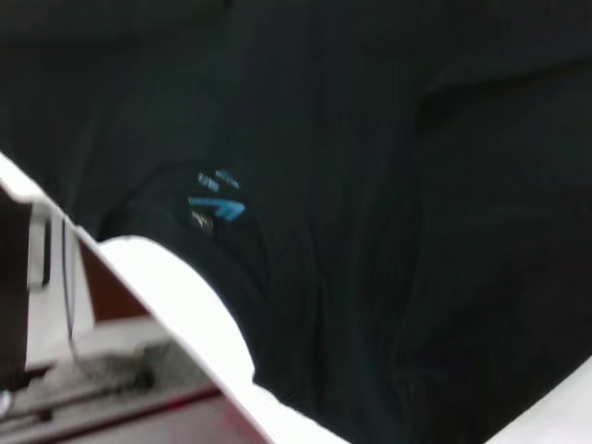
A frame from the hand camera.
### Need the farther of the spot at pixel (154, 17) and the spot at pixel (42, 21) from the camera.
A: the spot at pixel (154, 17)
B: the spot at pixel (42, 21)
B: the spot at pixel (42, 21)

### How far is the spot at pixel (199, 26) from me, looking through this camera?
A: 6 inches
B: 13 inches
B: 13 inches

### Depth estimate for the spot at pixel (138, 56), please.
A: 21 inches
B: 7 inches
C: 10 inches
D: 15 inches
D: 15 inches

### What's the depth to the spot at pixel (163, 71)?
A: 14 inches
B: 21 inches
A: 14 inches

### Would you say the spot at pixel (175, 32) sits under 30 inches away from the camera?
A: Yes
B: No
A: Yes

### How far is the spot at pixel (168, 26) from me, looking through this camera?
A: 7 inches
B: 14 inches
B: 14 inches

